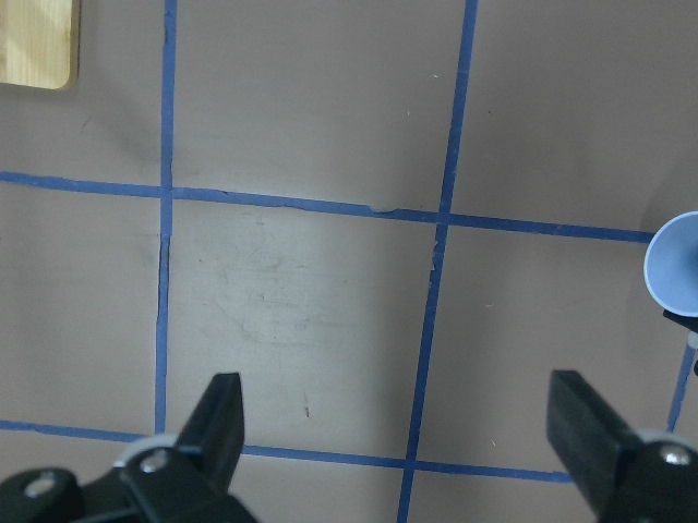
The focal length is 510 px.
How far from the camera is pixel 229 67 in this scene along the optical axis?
0.42 meters

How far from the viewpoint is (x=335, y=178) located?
1.419ft

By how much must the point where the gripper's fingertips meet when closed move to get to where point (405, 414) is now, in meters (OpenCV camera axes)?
(0.032, 0.106, 0.315)

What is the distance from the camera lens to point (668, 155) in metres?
0.43

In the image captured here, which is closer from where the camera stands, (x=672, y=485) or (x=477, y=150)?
(x=672, y=485)

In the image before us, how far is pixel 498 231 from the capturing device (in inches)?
17.33

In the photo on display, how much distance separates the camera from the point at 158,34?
411mm

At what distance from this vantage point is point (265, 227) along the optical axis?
441mm

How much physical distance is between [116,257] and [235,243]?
0.348 ft

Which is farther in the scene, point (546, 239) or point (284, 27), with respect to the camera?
point (546, 239)

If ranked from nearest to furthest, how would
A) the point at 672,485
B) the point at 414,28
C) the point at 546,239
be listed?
the point at 672,485
the point at 414,28
the point at 546,239

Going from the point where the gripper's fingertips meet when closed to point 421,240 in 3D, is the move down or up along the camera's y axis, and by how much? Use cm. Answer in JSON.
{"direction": "up", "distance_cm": 5.6}

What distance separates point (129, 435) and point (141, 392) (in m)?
0.05

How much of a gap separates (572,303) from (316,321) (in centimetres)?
22.7

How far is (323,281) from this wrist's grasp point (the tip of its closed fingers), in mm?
295

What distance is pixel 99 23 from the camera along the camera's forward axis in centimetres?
41.0

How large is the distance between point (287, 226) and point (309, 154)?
64 millimetres

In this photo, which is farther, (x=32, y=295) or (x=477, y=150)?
(x=32, y=295)

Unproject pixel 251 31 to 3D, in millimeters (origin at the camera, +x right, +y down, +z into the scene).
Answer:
(-86, -184, 411)

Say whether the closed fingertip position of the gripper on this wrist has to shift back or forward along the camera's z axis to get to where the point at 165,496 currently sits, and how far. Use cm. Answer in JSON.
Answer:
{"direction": "back", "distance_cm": 7.2}

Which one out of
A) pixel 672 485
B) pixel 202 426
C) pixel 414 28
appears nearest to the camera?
pixel 672 485

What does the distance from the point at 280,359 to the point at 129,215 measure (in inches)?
7.20

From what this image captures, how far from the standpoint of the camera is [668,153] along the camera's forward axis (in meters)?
0.43

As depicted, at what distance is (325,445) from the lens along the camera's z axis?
1.579 feet

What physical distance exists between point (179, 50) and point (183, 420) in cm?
32.7

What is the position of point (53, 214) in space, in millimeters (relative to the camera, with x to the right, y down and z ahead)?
(-263, -40, 440)

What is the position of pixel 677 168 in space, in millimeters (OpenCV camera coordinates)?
(270, -77, 429)
